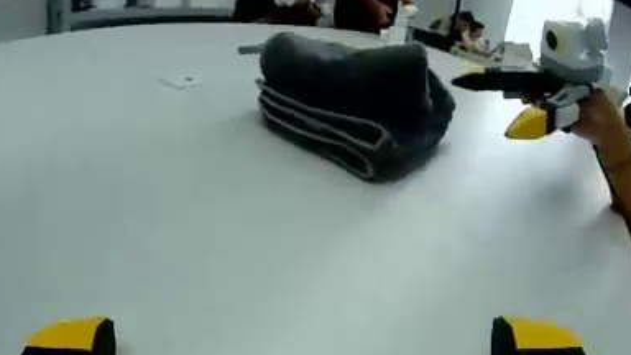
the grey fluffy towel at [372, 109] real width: 0.103 m
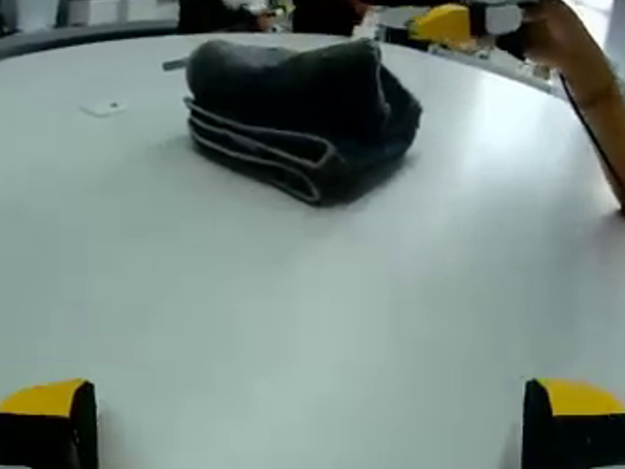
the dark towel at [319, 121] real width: 0.107 m
